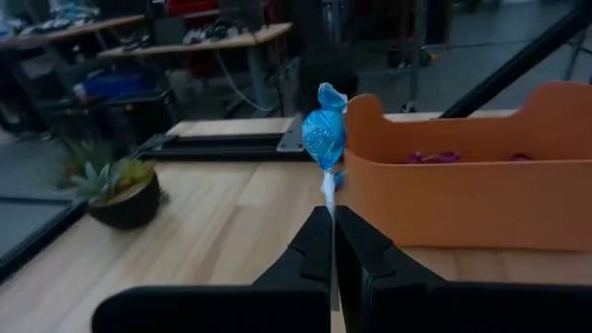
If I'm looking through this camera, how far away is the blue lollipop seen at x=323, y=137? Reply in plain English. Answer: I'd say 11.5 cm.
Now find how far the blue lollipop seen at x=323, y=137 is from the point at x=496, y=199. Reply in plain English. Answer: About 22.3 cm apart.
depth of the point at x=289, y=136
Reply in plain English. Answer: Approximately 54.3 cm.
